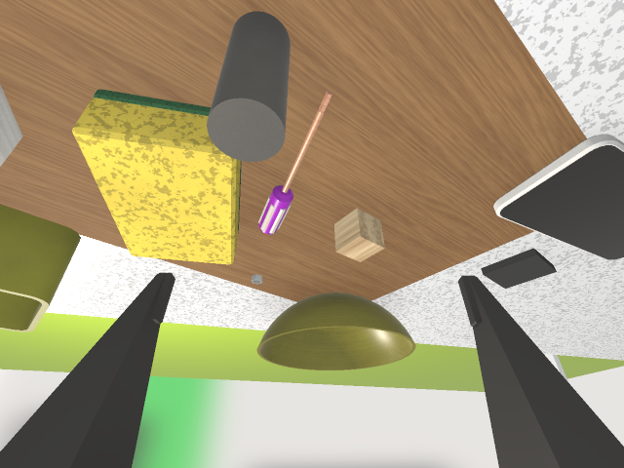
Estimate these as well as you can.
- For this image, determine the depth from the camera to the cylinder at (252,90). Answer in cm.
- 9.8 cm.
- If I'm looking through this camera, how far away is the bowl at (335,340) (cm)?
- 41.0 cm.
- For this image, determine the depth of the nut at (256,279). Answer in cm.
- 30.4 cm.
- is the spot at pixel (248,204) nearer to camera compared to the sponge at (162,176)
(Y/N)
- N.
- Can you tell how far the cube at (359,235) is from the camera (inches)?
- 8.5 in.
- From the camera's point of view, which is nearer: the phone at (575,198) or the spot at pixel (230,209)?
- The spot at pixel (230,209).
